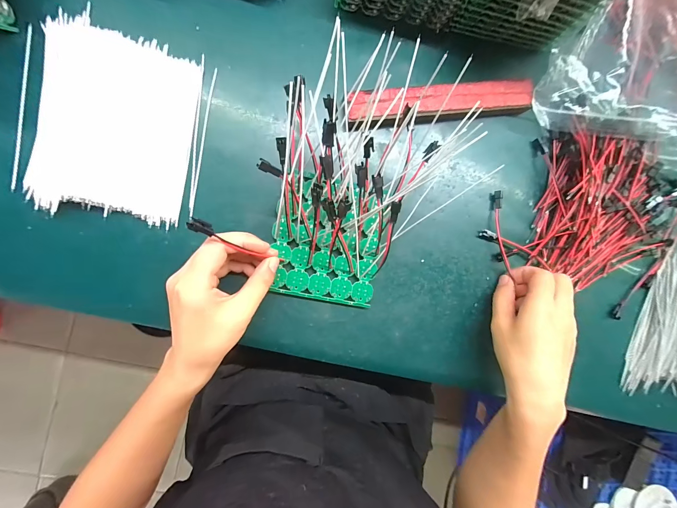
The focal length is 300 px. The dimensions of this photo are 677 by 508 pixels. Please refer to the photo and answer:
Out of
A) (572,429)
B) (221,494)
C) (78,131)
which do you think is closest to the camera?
(221,494)

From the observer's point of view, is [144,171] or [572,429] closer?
[144,171]

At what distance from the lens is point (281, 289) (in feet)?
0.956

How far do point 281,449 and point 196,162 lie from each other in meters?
0.276

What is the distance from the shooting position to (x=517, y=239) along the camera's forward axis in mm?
328

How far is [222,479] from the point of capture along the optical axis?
237mm

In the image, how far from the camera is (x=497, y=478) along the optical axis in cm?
29.3

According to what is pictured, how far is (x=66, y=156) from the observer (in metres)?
0.266

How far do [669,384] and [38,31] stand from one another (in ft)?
2.408

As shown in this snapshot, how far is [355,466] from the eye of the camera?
10.69 inches

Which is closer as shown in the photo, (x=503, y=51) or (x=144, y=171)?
(x=144, y=171)

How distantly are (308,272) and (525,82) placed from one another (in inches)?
11.58

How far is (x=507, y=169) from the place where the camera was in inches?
12.87

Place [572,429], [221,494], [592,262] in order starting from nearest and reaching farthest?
[221,494] → [592,262] → [572,429]

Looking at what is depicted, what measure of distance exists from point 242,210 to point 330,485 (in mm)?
249

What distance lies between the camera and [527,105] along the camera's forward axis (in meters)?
0.307

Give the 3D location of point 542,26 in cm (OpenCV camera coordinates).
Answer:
(20.1, -22.3, 29.6)

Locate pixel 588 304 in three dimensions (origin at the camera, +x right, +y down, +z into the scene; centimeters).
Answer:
(28.9, 5.9, 34.8)

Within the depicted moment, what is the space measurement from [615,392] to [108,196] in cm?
57.4

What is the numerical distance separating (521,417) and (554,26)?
14.56 inches

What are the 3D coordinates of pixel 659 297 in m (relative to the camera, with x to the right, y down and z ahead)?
(0.368, 0.050, 0.344)

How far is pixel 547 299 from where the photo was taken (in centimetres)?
27.2
